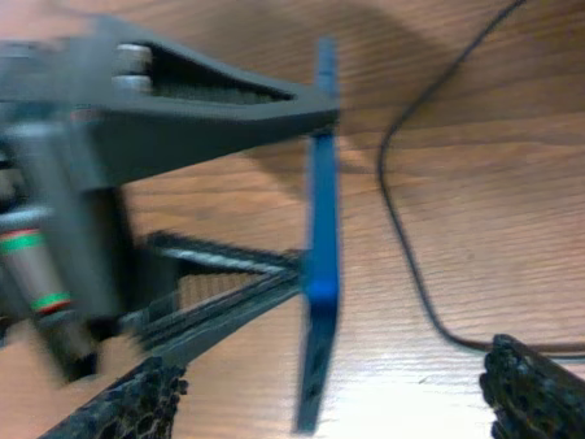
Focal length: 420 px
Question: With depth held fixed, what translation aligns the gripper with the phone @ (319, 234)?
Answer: 0.1cm right and 2.8cm up, then it's aligned.

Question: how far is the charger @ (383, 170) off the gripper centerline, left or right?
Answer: 4.6cm right, approximately.

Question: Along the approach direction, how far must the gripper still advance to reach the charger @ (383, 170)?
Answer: Something like 21.1cm.

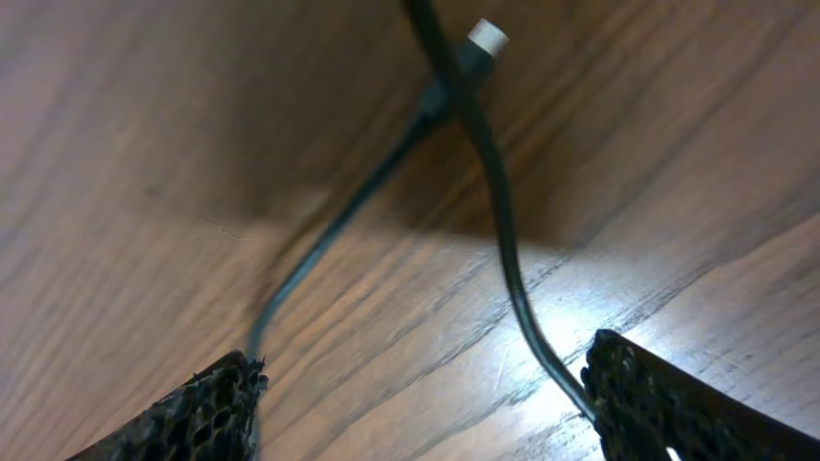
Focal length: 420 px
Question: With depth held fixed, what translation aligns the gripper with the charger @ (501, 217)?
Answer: 3.1cm right and 1.9cm up, then it's aligned.

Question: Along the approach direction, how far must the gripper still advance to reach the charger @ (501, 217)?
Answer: Something like 5.2cm.

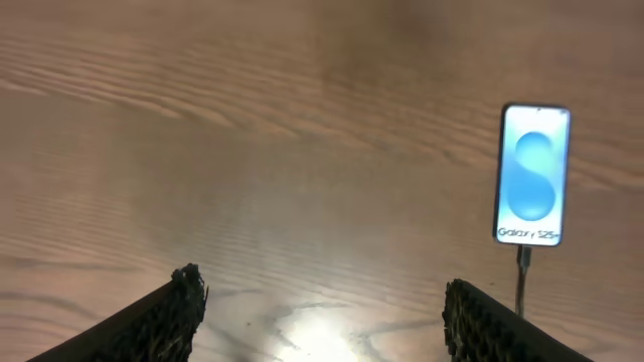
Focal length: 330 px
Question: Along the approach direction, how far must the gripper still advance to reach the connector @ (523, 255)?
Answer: Something like 22.8cm.

